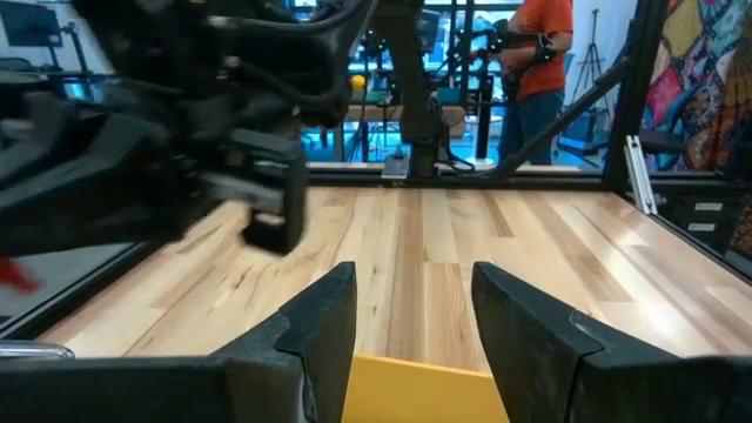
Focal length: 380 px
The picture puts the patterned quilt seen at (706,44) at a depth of two hundred forty-two centimetres.
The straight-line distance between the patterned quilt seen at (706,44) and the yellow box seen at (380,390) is three hundred twenty-seven centimetres.
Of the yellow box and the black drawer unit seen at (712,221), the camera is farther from the black drawer unit.
